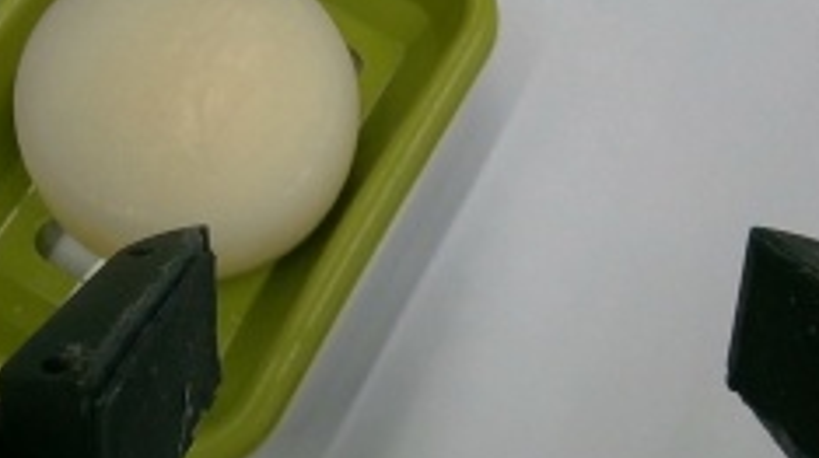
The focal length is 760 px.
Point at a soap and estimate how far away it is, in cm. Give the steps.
Position in the image: (183, 131)
Edges: (14, 76), (359, 135)
Apparent size = √((359 - 14)² + (135 - 76)²) = 350 px
Physical size ≈ 6.6 cm
Distance from the camera = focal length × physical size / apparent size = 760 × 6.6 / 350 = 14.3 cm
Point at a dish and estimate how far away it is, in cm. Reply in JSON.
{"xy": [439, 1], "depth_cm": 17.8}
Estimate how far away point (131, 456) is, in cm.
7.0
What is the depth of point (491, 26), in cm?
16.6
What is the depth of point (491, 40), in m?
0.166
